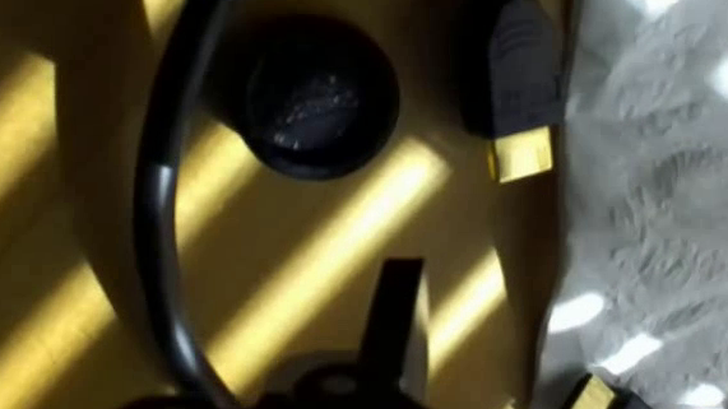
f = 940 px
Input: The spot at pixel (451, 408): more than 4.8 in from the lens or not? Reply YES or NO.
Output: YES
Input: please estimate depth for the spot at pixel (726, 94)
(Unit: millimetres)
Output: The spot at pixel (726, 94) sits about 192 mm away.
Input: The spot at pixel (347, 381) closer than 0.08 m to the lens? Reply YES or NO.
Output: NO
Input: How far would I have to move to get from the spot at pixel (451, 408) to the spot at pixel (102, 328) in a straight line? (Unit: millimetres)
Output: Roughly 77 mm.
